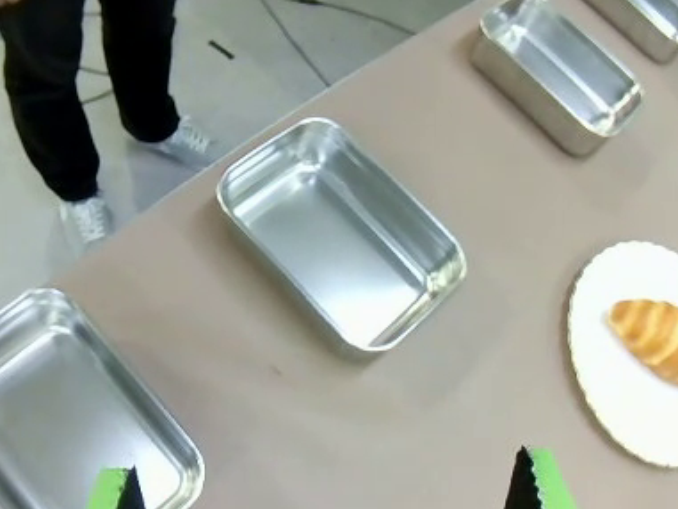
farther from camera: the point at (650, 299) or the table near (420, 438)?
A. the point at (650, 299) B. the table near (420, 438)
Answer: A
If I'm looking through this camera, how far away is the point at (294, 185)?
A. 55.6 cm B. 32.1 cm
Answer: A
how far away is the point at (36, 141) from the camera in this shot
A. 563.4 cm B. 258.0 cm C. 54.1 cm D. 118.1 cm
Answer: D
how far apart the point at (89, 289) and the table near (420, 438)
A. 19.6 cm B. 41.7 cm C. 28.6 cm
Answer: C
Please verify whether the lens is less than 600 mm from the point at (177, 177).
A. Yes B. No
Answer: B
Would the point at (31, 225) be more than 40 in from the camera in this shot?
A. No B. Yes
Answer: B
